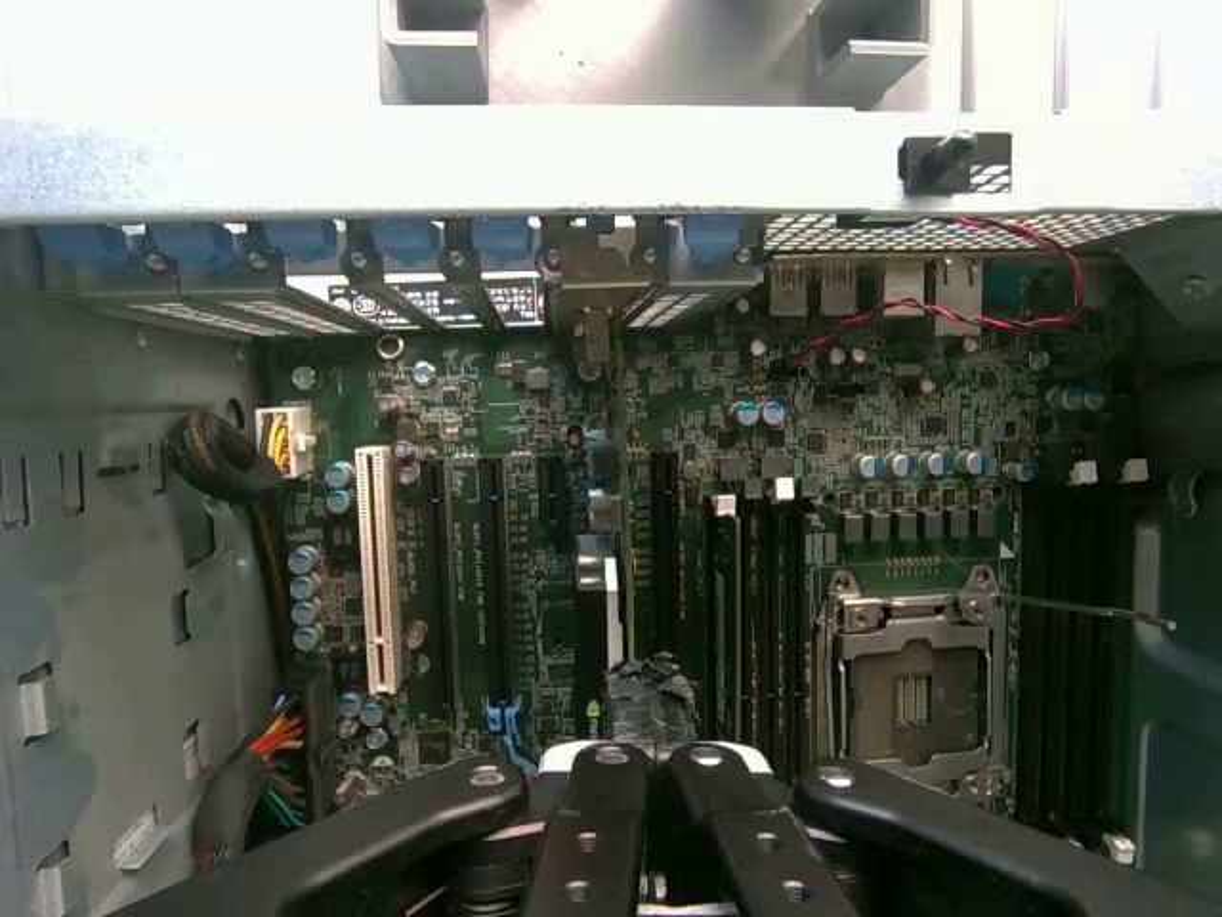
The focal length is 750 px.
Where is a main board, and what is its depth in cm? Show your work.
Pixel: (760, 516)
Opposite edges: (289, 538), (1021, 550)
Span in the image = sqrt((1021 - 289)^2 + (550 - 538)^2) = 732 px
True span ≈ 27.3 cm
Distance from the camera = focal length * true span / span in the image = 750 * 27.3 / 732 = 28.0 cm
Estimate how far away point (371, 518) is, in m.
0.257
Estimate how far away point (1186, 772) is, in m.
0.274
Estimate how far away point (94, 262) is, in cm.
14.8
